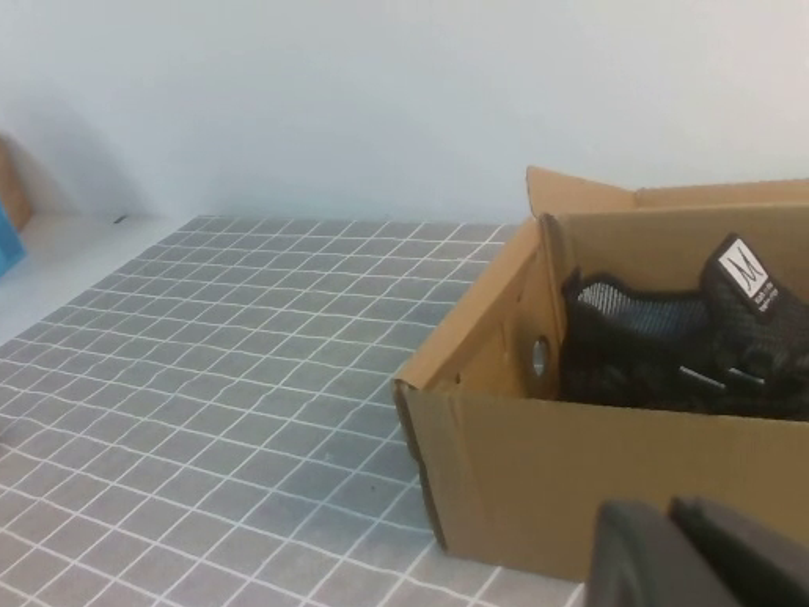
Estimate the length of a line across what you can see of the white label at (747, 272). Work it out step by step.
True size ~ 2.9 cm
Edges: (728, 249), (761, 287)
Size in the image = sqrt((761 - 728)**2 + (287 - 249)**2) = 50 px
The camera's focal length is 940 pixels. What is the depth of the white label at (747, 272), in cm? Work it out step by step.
Distance = focal length * true size / size in the image = 940 * 2.9 / 50 = 54.5 cm
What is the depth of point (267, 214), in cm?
118.5
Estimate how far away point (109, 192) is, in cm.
138.0
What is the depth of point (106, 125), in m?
1.292
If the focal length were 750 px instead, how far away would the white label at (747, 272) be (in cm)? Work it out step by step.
Distance = focal length * true size / size in the image = 750 * 2.9 / 50 = 43.5 cm
